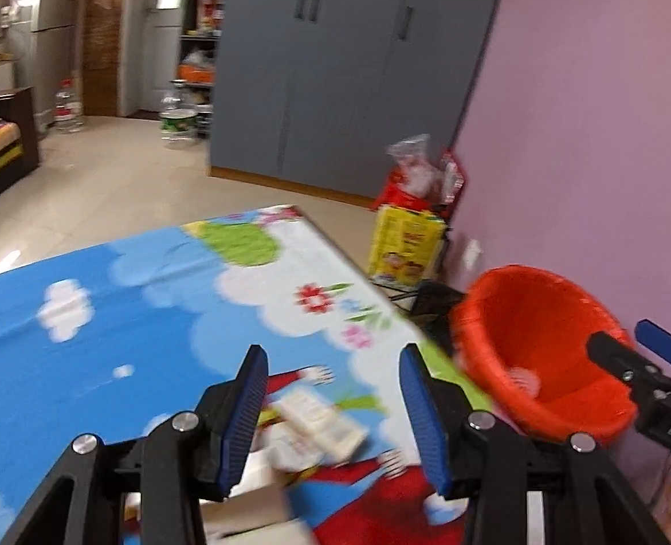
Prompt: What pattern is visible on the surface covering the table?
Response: The table covering displays a cartoon-style print with white clouds and colourful flowers on a blue background.

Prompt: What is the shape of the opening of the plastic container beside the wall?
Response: Round

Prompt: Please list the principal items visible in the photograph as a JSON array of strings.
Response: ["gripper fingers", "table with a cartoon-patterned cover", "small white boxes", "orange-red plastic container", "grey cabinet", "yellow printed bag", "red bag", "clear plastic bottles", "purple wall"]

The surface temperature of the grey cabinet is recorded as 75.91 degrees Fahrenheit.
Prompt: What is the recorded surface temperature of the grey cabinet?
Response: The recorded surface temperature of the grey cabinet is 75.91 degrees Fahrenheit.

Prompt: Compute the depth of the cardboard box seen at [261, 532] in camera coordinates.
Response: About 0.170 m.

